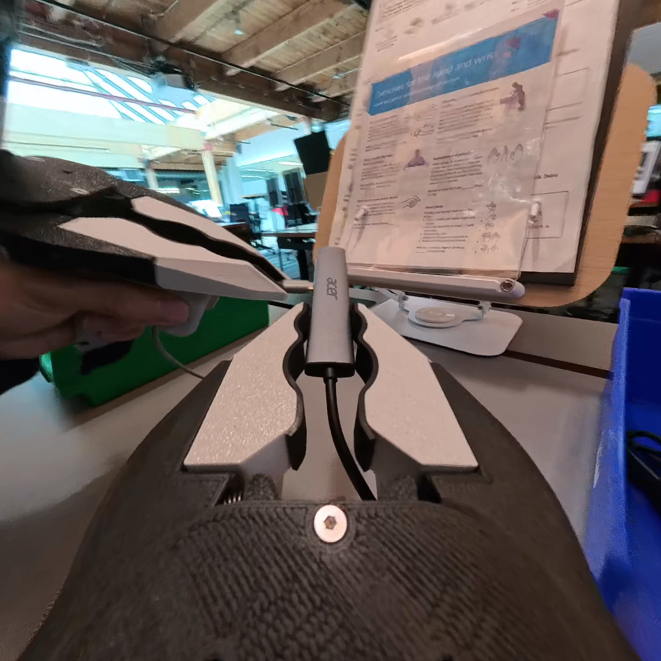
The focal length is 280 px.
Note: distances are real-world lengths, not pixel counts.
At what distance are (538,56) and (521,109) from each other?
5.3 centimetres

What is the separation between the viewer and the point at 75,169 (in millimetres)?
158

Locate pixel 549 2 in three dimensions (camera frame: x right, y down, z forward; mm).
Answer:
(228, -341, 289)

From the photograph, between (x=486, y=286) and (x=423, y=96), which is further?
(x=423, y=96)

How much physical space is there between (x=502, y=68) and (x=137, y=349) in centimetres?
52.3

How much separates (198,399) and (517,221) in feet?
1.11

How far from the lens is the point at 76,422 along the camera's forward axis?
29.0 centimetres

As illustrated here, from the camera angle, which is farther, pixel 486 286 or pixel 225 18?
pixel 225 18

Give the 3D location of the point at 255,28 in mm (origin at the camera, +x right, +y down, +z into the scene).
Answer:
(-1168, -4716, 4324)

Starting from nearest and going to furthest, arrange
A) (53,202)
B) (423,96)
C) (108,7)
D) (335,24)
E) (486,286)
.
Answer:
(53,202), (486,286), (423,96), (108,7), (335,24)

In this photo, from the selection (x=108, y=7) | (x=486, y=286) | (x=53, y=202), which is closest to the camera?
(x=53, y=202)

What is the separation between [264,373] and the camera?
8.8 centimetres

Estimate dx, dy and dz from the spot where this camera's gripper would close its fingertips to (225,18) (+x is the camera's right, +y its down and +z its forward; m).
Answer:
(-1.521, -4.494, 3.858)

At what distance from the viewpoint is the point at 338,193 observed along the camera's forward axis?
414mm

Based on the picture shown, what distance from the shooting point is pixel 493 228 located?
297mm

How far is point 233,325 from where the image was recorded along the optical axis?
0.43 metres

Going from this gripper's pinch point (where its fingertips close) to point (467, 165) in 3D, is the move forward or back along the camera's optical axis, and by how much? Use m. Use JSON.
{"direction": "forward", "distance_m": 0.166}

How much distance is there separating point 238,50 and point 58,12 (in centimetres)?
239.7

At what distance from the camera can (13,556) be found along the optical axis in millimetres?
177

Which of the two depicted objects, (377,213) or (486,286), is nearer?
(486,286)

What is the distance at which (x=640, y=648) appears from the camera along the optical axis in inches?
4.81

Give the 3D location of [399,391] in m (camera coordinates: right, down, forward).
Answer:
(0.020, 0.018, 0.082)

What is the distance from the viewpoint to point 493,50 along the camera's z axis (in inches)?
12.36

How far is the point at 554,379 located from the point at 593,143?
233mm

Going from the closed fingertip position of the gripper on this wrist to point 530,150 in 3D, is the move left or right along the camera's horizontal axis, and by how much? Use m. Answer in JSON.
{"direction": "right", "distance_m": 0.207}

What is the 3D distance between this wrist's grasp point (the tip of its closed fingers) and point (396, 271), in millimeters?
207

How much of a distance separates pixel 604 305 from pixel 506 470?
277.1cm
